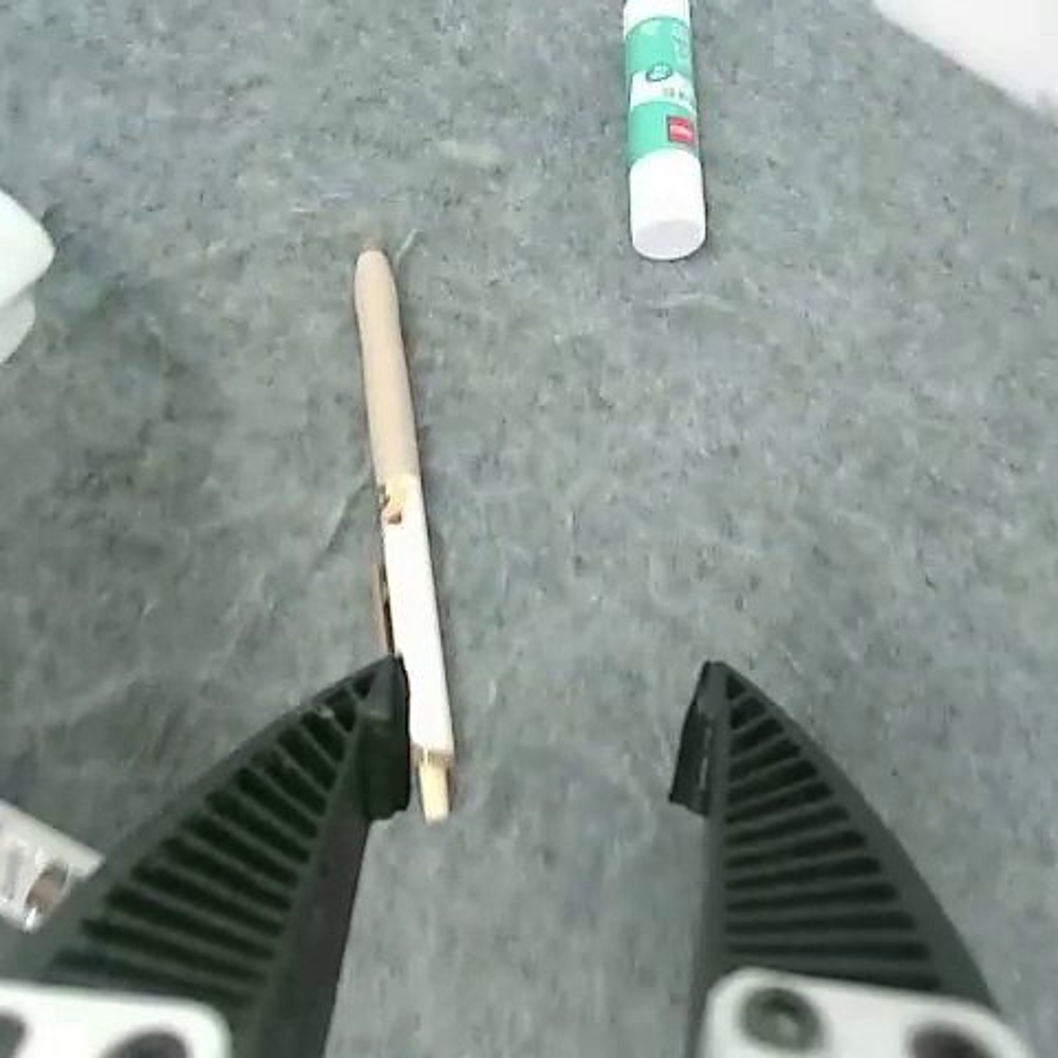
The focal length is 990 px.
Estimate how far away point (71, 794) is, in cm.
21.3
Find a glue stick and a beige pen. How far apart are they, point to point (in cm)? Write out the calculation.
Glue stick: at (664, 142), depth ≈ 27.6 cm
Beige pen: at (375, 292), depth ≈ 25.7 cm
Offset across the image ≈ 9.0 cm
Depth offset = 27.6 − 25.7 = 1.9 cm
Distance = √(offset across the image² + depth offset²) = √(9.0² + 1.9²) = 9.2 cm
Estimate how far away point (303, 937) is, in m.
0.093
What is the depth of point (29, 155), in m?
0.262
